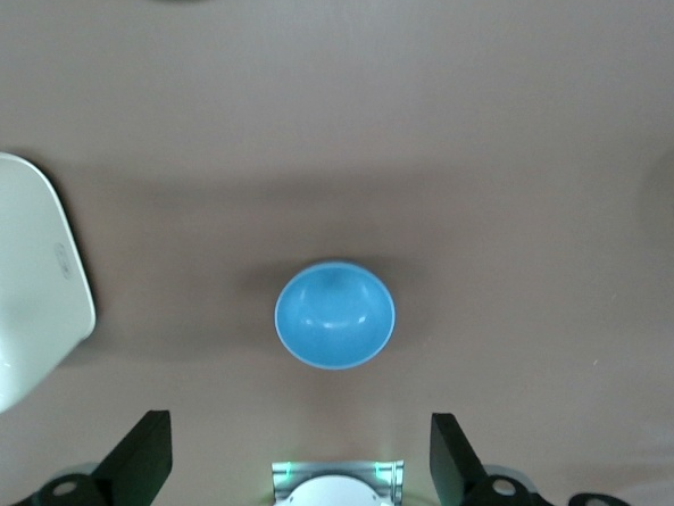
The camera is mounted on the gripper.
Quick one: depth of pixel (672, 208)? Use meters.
0.510 meters

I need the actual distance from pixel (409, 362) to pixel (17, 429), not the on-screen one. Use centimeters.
55.8 centimeters

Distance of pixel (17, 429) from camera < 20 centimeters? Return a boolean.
false

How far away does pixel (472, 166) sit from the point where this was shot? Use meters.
0.487 meters

